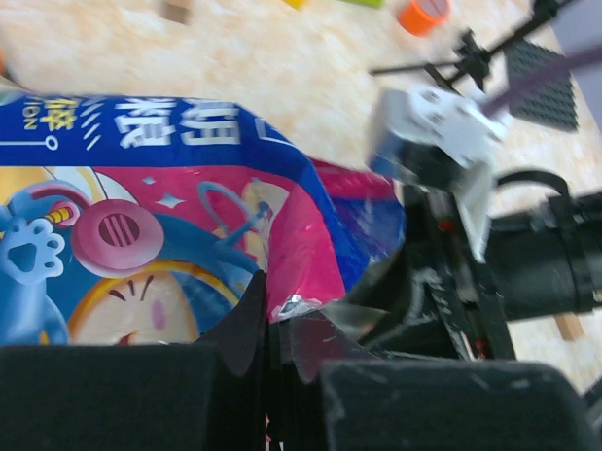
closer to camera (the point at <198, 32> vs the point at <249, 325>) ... the point at <249, 325>
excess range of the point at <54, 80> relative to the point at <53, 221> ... 21.3 cm
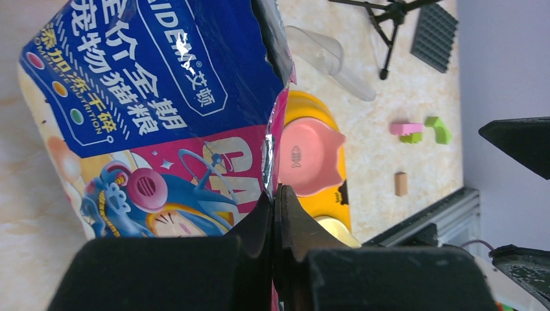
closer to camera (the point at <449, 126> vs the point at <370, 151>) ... the point at <370, 151>
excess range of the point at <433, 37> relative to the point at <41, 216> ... 30.1 cm
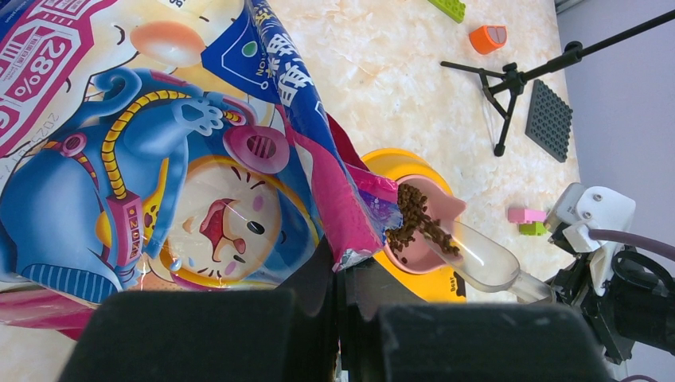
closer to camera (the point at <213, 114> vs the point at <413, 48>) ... the point at <213, 114>
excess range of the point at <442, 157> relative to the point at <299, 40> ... 10.7 cm
